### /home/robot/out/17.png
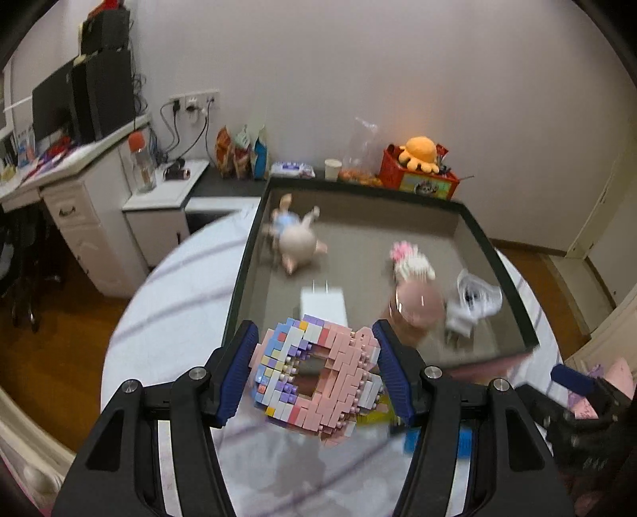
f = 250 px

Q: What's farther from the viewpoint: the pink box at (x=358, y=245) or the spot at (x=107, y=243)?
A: spot at (x=107, y=243)
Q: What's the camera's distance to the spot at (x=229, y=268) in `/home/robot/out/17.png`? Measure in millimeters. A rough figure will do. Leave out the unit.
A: 257
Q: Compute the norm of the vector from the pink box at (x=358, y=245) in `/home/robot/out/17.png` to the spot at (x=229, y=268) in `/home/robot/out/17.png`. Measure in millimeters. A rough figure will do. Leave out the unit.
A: 156
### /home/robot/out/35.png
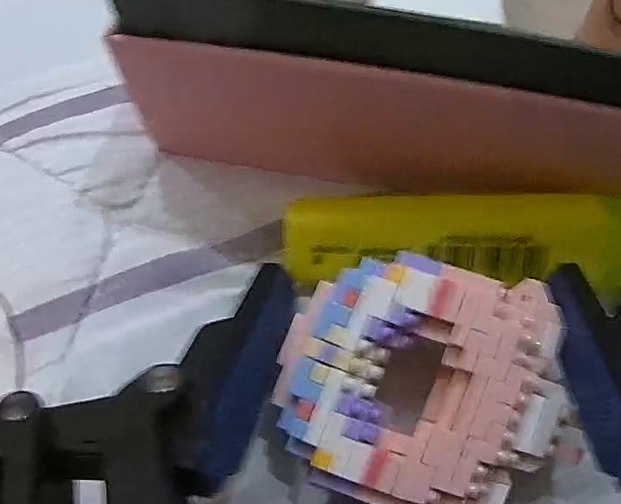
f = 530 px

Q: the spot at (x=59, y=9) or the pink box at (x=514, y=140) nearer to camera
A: pink box at (x=514, y=140)
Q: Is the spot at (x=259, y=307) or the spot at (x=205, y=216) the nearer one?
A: spot at (x=259, y=307)
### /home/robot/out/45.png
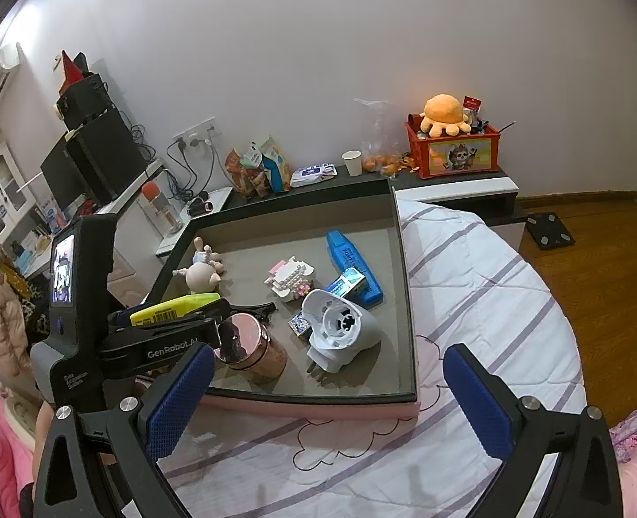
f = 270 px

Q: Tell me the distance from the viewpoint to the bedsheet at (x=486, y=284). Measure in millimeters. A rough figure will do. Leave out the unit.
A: 226
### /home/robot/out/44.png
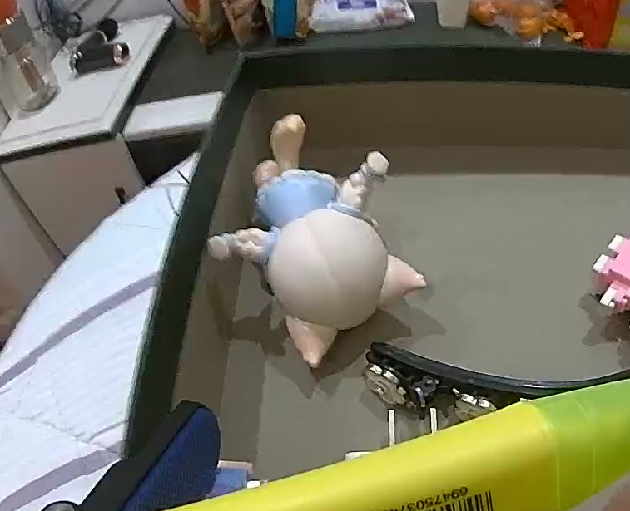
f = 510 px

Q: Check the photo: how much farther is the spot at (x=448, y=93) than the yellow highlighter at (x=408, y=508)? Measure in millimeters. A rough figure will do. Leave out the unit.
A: 127
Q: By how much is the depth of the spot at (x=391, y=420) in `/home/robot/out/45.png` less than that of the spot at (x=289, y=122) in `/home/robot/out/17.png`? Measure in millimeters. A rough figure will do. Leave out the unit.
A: 788
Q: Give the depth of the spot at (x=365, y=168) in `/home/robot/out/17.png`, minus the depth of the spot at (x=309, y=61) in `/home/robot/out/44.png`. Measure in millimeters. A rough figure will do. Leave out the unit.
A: 838
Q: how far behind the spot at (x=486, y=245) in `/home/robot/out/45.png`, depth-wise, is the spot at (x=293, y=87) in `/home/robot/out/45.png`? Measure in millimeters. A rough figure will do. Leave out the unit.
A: 669
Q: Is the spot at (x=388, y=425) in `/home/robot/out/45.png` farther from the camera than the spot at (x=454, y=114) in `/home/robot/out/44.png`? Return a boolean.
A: False
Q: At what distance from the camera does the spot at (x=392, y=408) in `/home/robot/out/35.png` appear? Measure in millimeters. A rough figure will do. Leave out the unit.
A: 116
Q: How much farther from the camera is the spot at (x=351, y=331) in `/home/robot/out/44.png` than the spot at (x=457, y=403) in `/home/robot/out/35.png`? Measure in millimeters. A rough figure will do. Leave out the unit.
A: 83
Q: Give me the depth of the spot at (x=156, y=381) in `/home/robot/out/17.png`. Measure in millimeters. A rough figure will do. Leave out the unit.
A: 160
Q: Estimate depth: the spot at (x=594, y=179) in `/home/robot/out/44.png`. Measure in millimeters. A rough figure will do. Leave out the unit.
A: 208
